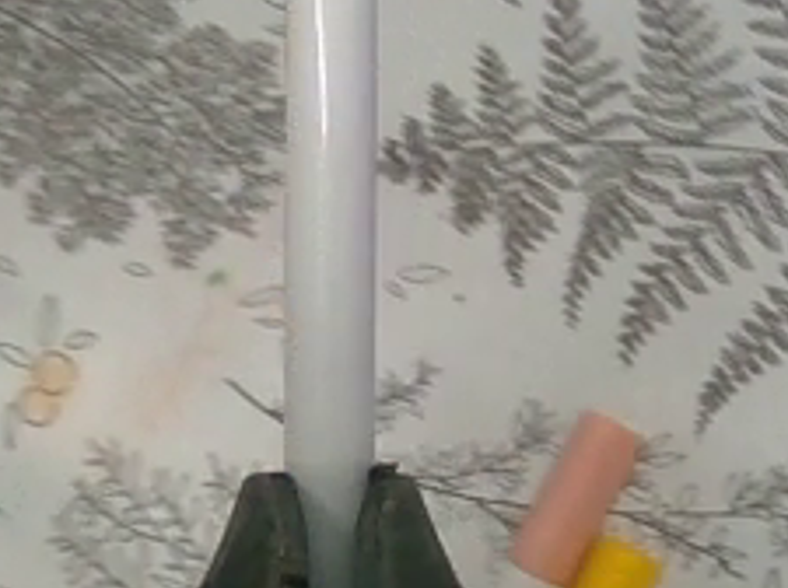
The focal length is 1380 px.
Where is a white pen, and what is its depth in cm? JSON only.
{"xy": [334, 1], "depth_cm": 13.7}
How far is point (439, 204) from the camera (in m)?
0.266
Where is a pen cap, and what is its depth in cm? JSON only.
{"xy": [600, 456], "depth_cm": 24.2}
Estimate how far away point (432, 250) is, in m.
0.265
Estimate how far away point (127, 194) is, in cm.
29.1
